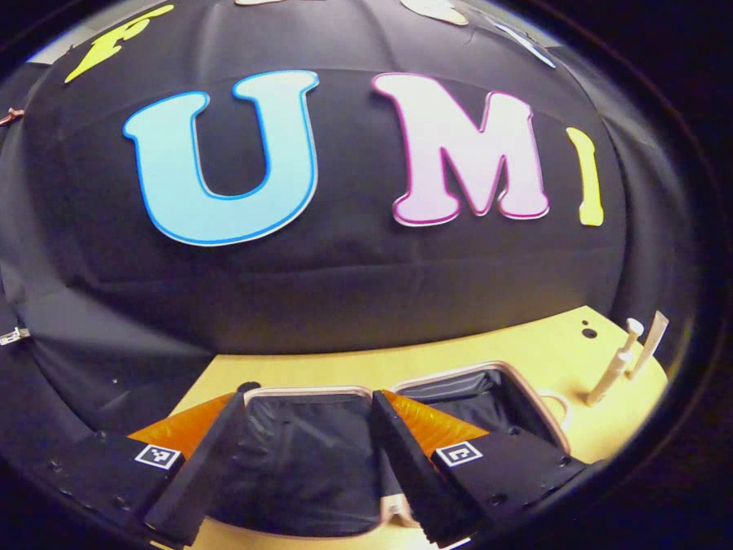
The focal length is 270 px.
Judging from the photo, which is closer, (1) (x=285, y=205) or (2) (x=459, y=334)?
(1) (x=285, y=205)

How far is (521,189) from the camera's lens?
433mm

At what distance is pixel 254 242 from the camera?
386mm

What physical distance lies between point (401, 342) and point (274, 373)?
30.0 cm

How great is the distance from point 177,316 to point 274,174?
1.277 feet

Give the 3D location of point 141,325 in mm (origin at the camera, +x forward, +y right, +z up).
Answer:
(424, -496, -131)

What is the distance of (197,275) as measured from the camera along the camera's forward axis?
1.310 feet

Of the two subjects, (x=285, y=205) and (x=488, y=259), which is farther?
(x=488, y=259)

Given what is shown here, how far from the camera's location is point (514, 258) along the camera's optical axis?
0.499 m

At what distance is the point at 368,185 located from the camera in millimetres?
383

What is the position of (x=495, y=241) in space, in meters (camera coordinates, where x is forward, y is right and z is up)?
(0.471, 0.258, 0.073)

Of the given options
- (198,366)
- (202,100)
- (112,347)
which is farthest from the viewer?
(198,366)

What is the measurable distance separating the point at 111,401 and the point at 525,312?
3.636 feet

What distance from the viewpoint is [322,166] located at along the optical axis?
0.361 meters

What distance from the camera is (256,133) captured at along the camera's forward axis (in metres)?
0.311

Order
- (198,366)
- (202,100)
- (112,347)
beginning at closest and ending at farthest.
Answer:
1. (202,100)
2. (112,347)
3. (198,366)

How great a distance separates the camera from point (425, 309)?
528mm

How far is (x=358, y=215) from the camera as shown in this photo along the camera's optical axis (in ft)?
1.313

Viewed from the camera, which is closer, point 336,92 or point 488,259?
point 336,92

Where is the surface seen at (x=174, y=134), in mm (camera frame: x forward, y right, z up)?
(271, -280, 256)

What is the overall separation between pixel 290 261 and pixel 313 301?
103 mm

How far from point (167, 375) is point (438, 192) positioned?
2.581 ft

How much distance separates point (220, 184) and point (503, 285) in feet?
1.926
